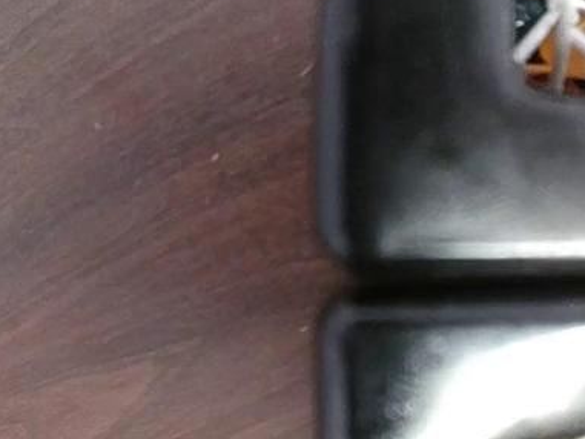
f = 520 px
Along the camera's viewing axis, the spot at (112, 244) is 16.9 cm out.
The distance from the camera to the spot at (129, 140) is 16.5 cm.
From where the picture was taken, the spot at (244, 2) is about 15.6 cm away.
Seen from the camera, the spot at (14, 169) lies at a depth of 17.5 cm.
